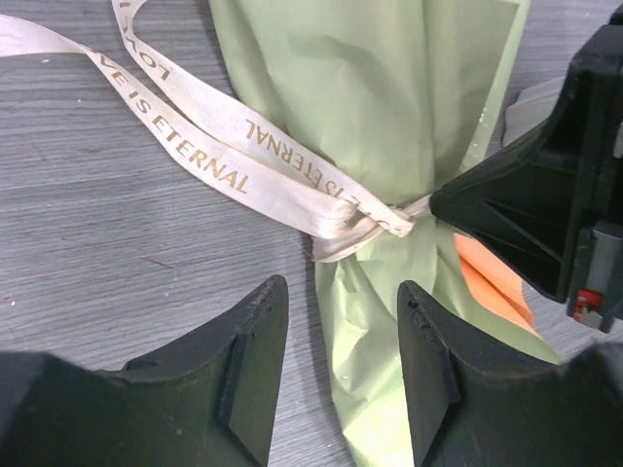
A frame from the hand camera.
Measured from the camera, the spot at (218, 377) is 7.1 cm away.
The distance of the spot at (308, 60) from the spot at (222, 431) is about 17.2 cm.
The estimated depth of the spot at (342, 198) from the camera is 20.7 cm.
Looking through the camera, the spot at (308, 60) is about 19.9 cm away.
